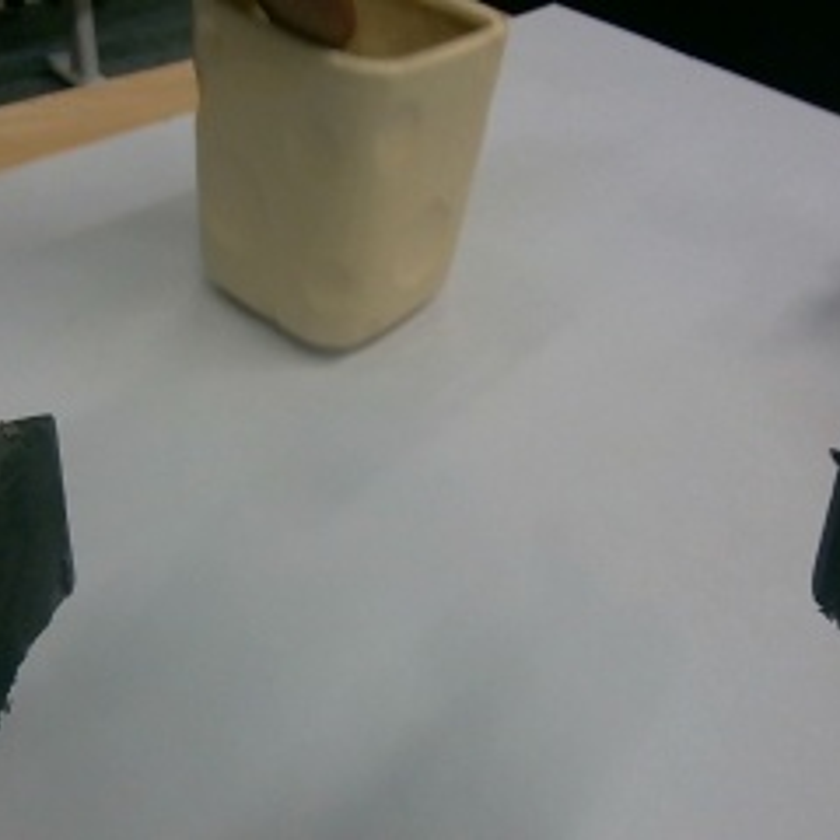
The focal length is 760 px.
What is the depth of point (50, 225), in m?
0.322
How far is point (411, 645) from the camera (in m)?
0.209
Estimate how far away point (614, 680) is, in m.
0.210
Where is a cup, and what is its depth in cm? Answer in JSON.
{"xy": [348, 166], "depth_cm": 22.8}
